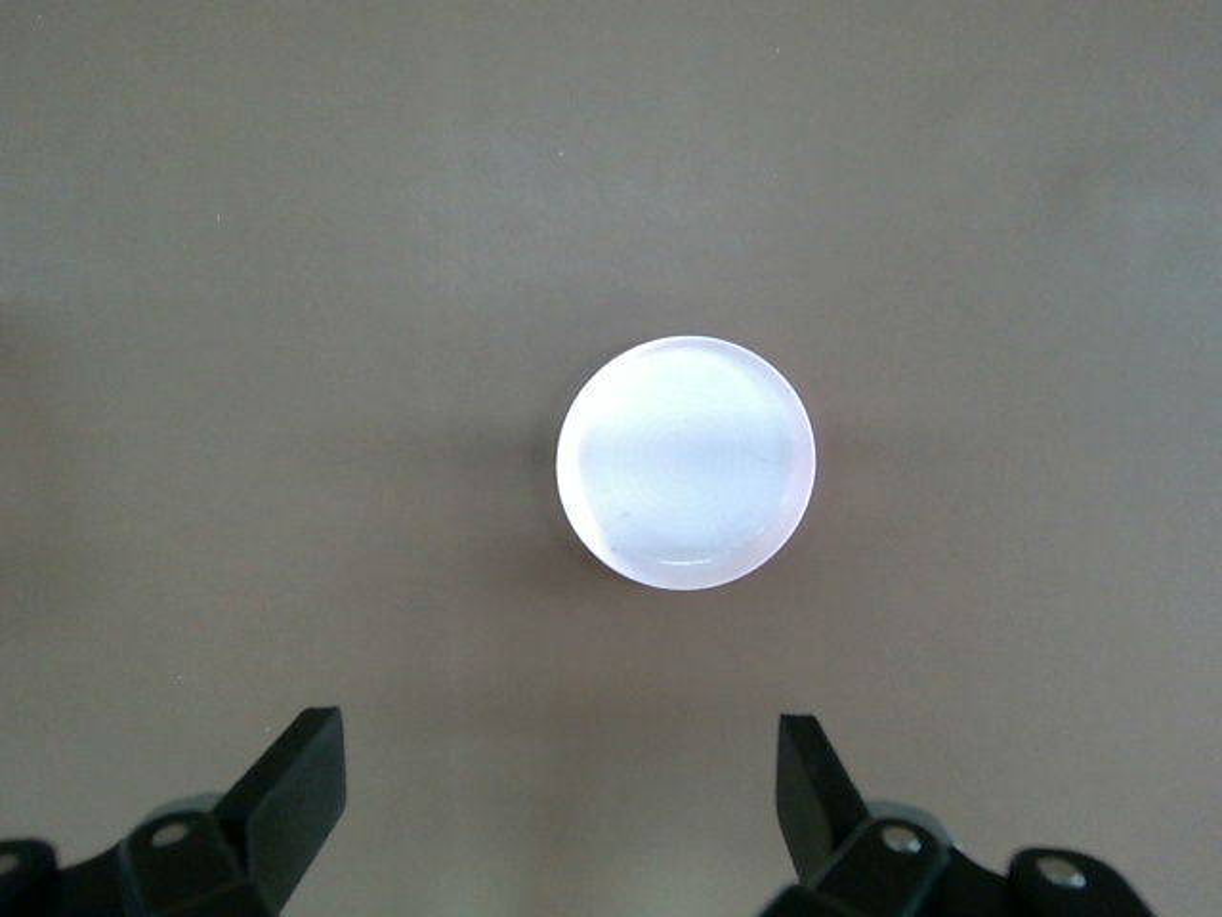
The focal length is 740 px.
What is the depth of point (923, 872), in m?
0.098
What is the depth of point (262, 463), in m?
0.543
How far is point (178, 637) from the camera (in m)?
0.568
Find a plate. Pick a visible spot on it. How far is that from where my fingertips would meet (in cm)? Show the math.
Where the fingertips would meet: at (566, 730), depth ≈ 16.4 cm
Plate: at (684, 453), depth ≈ 54.3 cm
Ahead = object depth - fingertip depth = 54.3 - 16.4 = 37.9 cm
Right of the fingertips ≈ 6.1 cm
Down from the fingertips ≈ -6.6 cm
Total distance = sqrt(ahead^2 + right^2 + down^2) = sqrt(37.9^2 + 6.1^2 + (-6.6)^2) = 39.0 cm
